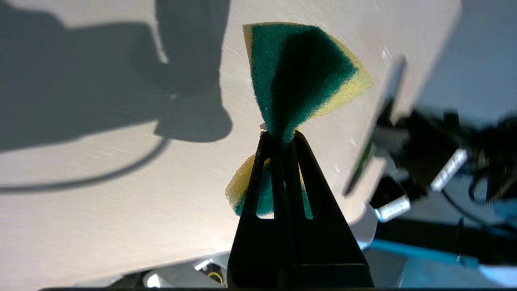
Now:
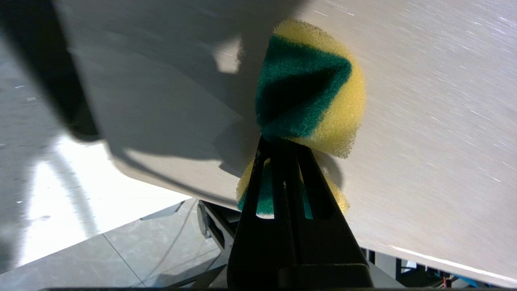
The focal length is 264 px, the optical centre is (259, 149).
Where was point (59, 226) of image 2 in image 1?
out of view
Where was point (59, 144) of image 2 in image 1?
out of view
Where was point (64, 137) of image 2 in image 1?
out of view
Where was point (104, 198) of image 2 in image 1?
out of view
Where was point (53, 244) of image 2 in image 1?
out of view
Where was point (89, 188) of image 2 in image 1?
out of view
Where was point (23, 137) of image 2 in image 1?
out of view
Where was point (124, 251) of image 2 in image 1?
out of view
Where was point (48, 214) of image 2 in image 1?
out of view
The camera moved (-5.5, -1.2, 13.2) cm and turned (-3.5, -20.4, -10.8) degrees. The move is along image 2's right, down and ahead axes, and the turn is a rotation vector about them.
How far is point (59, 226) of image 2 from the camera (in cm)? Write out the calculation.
Match in image 1: out of view, so can't triangulate
Estimated depth: about 24.5 cm
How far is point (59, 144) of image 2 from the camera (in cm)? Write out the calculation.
Match in image 1: out of view, so can't triangulate
Estimated depth: about 21.9 cm
